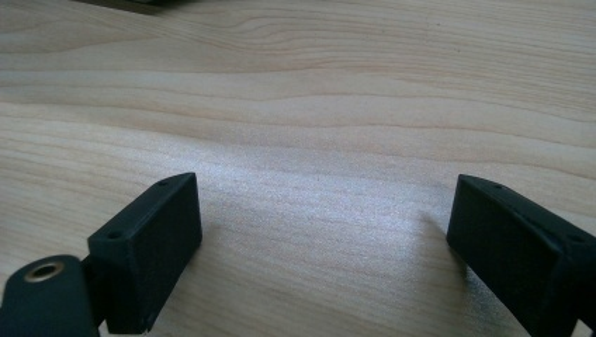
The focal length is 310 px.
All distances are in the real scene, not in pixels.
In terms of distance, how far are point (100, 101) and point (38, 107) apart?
0.105 ft

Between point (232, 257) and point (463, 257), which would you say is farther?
point (232, 257)

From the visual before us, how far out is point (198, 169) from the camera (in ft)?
0.48

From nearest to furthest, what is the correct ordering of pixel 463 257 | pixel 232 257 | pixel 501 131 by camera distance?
1. pixel 463 257
2. pixel 232 257
3. pixel 501 131

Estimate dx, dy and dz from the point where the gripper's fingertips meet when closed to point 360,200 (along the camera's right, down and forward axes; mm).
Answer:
(20, 6, 29)

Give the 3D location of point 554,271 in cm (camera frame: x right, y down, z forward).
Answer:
(5.4, 2.1, 6.3)

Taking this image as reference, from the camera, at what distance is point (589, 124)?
0.16m

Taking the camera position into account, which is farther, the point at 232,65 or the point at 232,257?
the point at 232,65

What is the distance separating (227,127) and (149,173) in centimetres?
4.4

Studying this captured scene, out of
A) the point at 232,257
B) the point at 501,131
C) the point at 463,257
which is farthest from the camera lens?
the point at 501,131

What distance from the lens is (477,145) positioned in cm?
15.7

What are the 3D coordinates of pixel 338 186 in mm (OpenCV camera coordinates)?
(19, 8, 144)

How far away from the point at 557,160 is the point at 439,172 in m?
0.06

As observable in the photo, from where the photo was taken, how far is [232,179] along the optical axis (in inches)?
5.69

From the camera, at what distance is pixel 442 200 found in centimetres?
14.1

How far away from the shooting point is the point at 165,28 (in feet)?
0.65

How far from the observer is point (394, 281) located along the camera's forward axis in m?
0.12

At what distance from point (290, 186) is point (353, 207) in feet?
0.10

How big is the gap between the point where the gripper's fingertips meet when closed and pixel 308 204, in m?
0.03

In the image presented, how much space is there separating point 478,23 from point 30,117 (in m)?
0.28

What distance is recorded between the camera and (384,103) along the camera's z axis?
0.17m

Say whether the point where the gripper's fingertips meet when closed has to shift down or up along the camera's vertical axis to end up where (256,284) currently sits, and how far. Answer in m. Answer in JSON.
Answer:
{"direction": "down", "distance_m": 0.038}

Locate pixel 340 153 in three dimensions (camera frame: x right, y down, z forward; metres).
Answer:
(0.022, -0.008, 0.153)

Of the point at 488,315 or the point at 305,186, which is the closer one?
the point at 488,315

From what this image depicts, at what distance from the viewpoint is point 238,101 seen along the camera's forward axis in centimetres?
16.9

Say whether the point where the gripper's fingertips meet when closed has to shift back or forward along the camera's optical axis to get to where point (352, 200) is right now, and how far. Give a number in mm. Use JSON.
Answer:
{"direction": "forward", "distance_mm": 29}

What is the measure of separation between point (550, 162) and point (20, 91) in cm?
28.3
